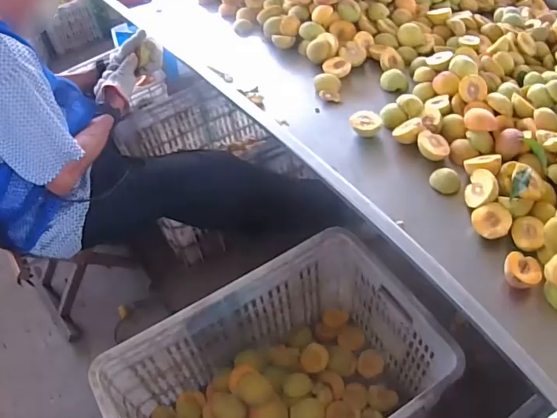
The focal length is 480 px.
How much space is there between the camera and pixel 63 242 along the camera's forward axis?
2.857 feet

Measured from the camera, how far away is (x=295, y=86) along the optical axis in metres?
1.034

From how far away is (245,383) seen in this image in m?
0.824

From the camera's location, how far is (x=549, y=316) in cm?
63.9

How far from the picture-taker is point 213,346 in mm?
880

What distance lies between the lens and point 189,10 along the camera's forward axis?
1300 mm

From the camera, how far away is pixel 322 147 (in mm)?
867

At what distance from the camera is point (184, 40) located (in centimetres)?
109.8

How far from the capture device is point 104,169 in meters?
0.900

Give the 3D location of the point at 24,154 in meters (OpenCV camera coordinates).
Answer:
(-0.433, -0.100, 0.746)
